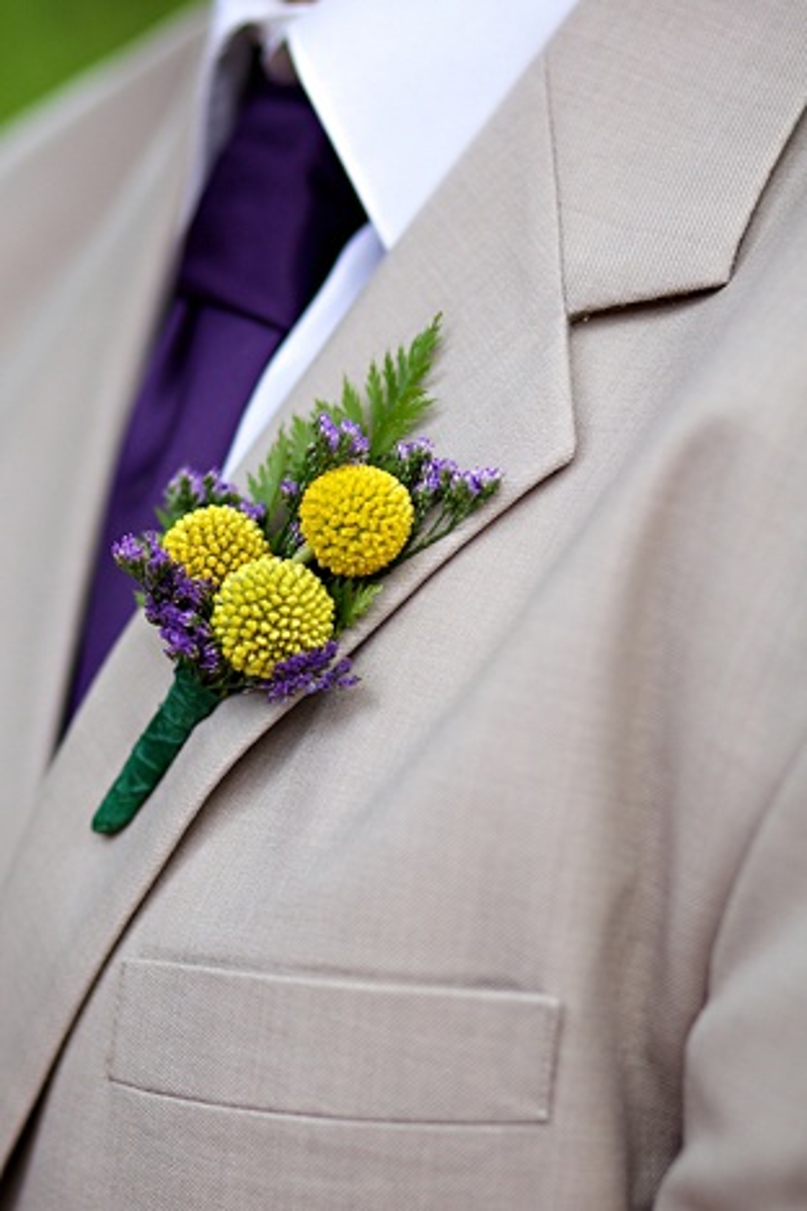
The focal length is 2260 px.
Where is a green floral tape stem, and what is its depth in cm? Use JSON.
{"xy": [156, 751], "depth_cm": 54.3}
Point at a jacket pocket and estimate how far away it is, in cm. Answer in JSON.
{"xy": [337, 1044], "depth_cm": 49.6}
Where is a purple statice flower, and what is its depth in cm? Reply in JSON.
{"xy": [172, 601], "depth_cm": 51.3}
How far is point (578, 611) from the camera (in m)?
0.49
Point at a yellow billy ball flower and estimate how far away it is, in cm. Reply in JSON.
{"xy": [270, 614], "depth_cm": 50.0}
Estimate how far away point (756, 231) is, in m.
0.52
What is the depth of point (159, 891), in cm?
53.1
